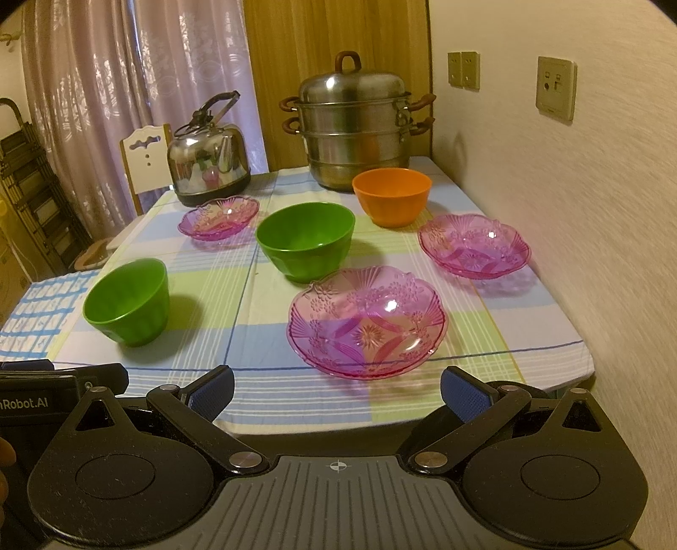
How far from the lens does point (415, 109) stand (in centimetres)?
58.5

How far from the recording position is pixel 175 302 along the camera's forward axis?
48.6 centimetres

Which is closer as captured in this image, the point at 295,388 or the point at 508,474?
the point at 508,474

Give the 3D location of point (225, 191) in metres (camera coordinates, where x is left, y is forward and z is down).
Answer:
(0.294, 0.781, -0.269)

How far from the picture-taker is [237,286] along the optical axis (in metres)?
0.502

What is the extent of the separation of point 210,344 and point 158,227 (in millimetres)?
492

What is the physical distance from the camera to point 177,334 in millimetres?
428

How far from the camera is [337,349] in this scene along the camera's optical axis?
38.0 cm

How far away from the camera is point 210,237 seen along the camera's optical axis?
1.952ft

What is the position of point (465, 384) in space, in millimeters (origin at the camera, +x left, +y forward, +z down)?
(-48, 107, 34)

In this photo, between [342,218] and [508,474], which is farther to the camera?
[342,218]

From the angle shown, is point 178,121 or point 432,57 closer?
point 432,57

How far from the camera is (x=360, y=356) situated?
367 millimetres

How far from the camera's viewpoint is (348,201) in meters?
0.699

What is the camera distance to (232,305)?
46.9 centimetres

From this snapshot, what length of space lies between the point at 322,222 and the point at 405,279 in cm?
18.9

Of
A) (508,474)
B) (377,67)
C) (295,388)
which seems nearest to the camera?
(508,474)

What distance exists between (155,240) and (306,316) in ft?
1.655

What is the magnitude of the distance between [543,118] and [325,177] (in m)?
0.511

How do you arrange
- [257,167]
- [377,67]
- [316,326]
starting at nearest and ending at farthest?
[316,326]
[377,67]
[257,167]

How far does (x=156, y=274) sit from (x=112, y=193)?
191.3 centimetres

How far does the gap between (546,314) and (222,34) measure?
74.98 inches

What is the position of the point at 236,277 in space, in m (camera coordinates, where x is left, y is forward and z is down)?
(0.170, 0.522, -0.026)
